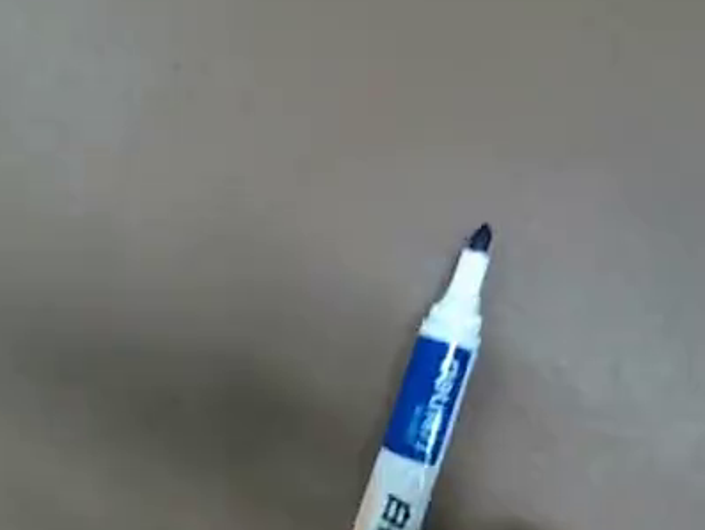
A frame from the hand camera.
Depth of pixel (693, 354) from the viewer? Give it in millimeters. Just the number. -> 160
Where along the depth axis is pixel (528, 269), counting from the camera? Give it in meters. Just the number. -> 0.169
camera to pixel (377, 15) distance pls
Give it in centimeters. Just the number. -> 18.5
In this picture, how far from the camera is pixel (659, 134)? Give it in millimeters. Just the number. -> 170
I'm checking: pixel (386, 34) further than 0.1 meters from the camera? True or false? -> True.
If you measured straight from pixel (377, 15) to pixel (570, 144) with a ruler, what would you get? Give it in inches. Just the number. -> 2.4
